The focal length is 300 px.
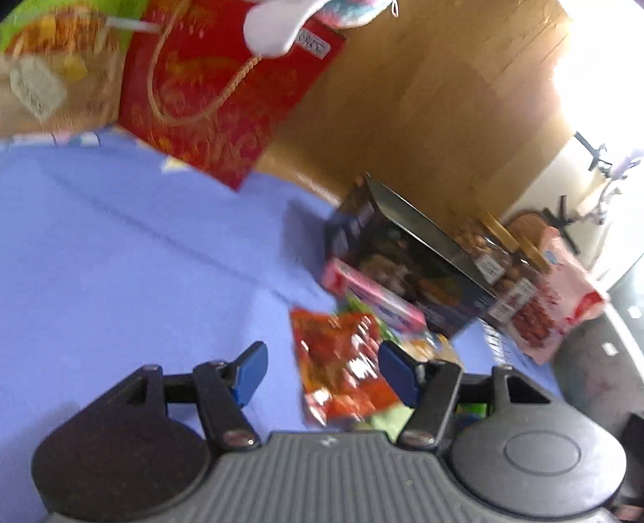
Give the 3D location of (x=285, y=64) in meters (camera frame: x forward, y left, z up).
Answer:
(0.234, 0.034, 0.182)

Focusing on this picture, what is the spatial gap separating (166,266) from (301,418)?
129mm

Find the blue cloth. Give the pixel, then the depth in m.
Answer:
(117, 250), 0.162 m

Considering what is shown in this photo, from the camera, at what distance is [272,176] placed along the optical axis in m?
0.40

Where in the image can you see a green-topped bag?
(49,59)

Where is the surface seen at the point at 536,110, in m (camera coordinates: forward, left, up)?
(0.355, -0.346, 0.253)

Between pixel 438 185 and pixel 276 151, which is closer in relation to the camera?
pixel 276 151

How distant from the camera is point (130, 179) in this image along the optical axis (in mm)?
209

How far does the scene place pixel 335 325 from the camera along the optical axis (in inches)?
9.10

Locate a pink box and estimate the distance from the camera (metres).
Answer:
(373,294), 0.281 metres

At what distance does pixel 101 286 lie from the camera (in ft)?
0.46

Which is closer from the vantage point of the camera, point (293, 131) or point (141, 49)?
point (141, 49)

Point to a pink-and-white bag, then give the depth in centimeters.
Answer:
(565, 298), 46.5 centimeters

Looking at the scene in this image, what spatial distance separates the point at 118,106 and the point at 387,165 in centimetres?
37.1

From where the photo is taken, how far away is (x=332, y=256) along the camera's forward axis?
31.1 centimetres

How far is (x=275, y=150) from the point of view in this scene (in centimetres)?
40.2

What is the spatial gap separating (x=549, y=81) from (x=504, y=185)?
0.705 ft

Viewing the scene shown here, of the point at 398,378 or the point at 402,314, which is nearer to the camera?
the point at 398,378

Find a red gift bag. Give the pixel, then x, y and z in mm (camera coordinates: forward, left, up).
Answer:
[224, 104], at (251, 94, 151)

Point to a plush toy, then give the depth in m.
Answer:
(289,22), 0.180 m

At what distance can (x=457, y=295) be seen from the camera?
318 mm

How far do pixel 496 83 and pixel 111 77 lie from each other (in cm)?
48.8

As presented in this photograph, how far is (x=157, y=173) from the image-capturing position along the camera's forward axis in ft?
0.77
